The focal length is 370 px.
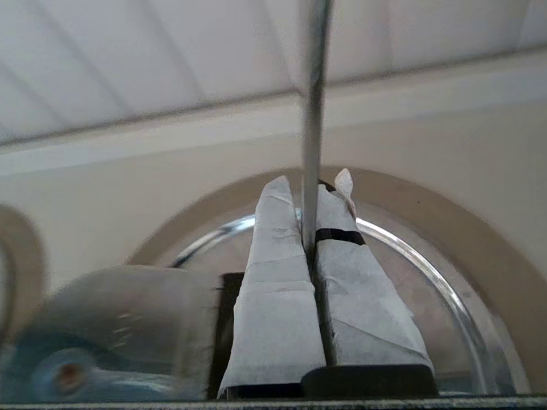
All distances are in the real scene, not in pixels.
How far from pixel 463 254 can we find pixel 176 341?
0.19 m

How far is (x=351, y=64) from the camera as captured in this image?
281 millimetres

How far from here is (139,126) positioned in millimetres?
343

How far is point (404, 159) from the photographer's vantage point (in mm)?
270

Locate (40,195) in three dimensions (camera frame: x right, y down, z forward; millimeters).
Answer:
(-242, -10, 380)

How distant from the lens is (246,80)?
303 millimetres

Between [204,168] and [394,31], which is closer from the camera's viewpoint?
[394,31]

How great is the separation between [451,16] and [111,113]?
0.30 metres

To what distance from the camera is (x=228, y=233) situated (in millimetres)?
280

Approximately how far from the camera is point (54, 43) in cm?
29.0

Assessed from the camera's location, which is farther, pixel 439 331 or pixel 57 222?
pixel 57 222

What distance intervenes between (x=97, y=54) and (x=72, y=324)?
20.9cm

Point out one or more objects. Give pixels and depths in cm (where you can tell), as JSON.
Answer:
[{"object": "ring", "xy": [454, 298]}, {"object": "strip", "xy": [313, 85]}, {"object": "lid", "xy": [122, 307], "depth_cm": 23.7}]

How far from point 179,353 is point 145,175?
179 mm

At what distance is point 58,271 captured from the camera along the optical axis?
323mm

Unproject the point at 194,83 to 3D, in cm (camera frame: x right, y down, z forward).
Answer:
(-6.7, -10.3, 31.1)

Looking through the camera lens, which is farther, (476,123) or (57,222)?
(57,222)

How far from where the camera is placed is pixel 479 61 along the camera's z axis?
0.27 meters
